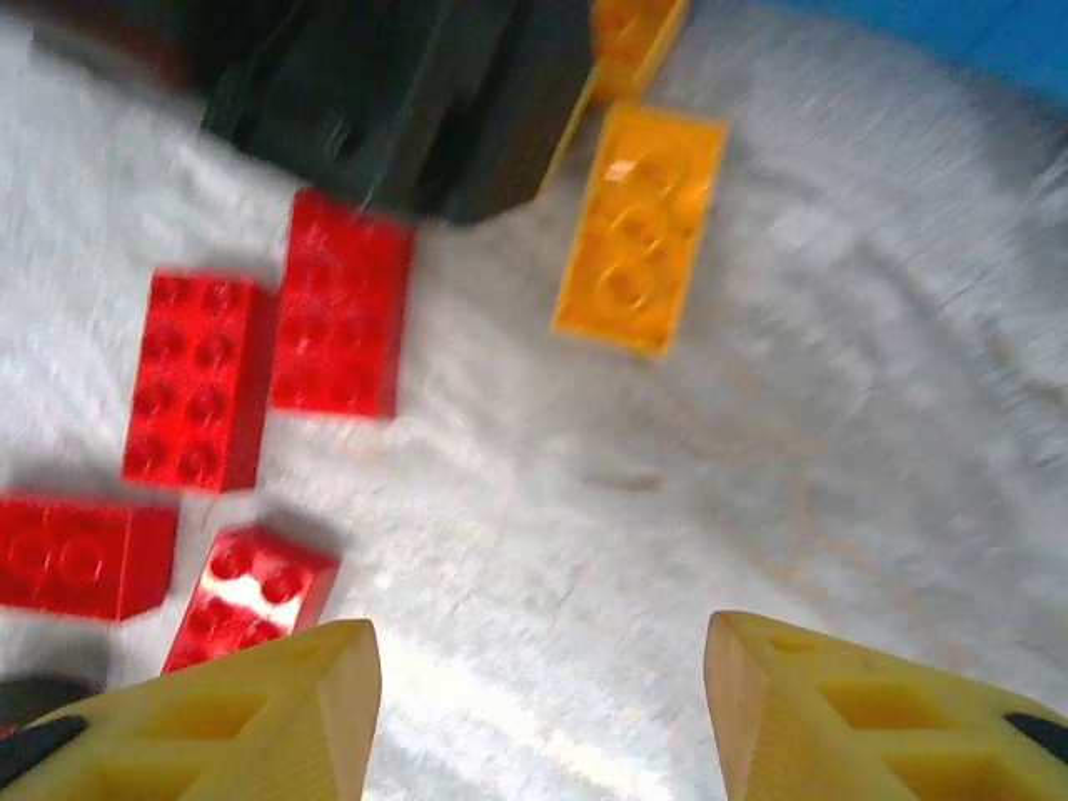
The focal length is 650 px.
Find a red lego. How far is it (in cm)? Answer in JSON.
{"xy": [197, 413], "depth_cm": 18.5}
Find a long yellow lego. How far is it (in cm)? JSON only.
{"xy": [654, 171], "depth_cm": 17.5}
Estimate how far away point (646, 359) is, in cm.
19.3
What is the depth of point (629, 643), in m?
0.189
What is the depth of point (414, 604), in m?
0.196
